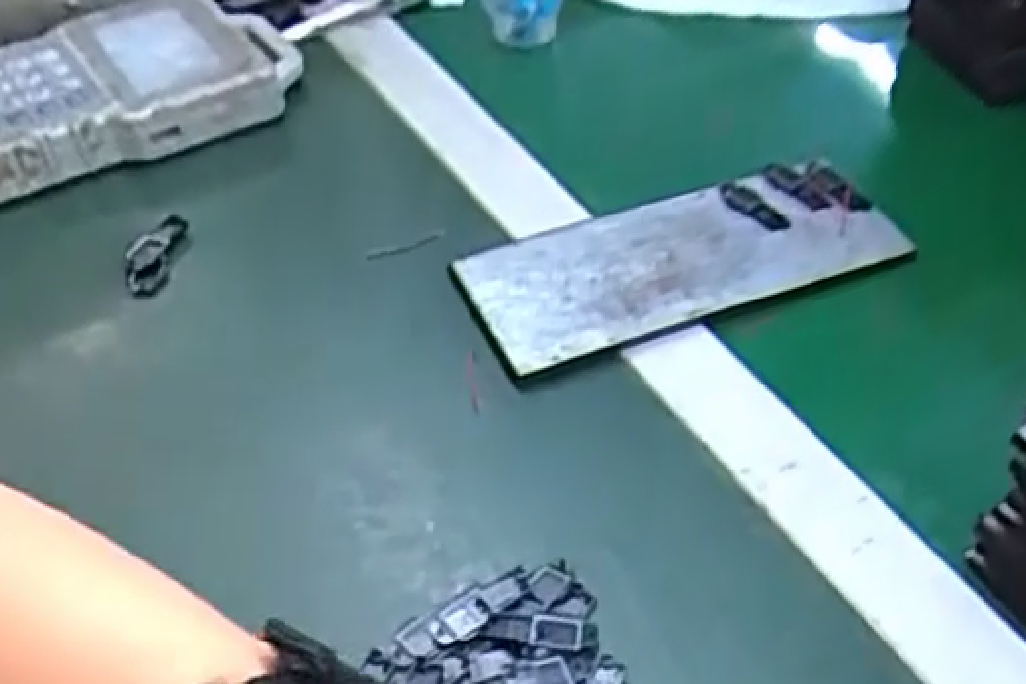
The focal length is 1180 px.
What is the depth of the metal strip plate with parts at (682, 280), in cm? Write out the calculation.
Edges: (480, 321), (868, 198)
True span ≈ 18.6 cm
Apparent span = √((868 − 480)² + (321 − 198)²) = 407 px
Depth = focal length × true span / apparent span = 1180 × 18.6 / 407 = 53.9 cm
